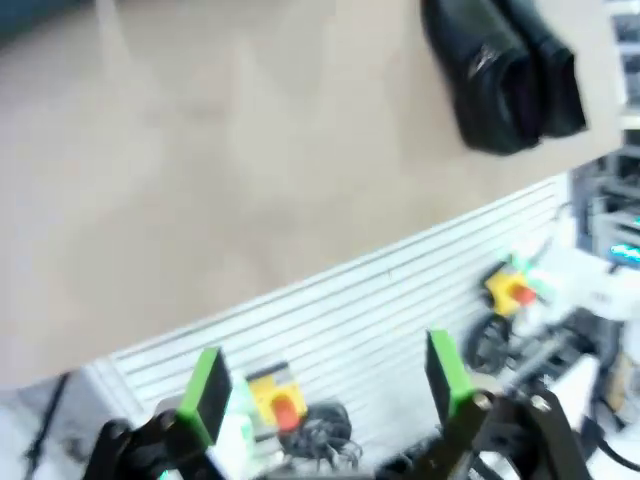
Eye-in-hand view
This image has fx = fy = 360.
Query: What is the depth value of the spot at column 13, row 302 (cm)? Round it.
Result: roughly 29 cm
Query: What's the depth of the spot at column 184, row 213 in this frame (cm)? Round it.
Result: roughly 34 cm
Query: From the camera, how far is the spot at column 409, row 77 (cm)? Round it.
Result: roughly 38 cm
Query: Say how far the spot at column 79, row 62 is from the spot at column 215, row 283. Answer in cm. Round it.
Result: roughly 27 cm
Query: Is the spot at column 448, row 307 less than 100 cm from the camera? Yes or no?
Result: yes
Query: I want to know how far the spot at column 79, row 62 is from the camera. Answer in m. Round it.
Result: roughly 0.26 m
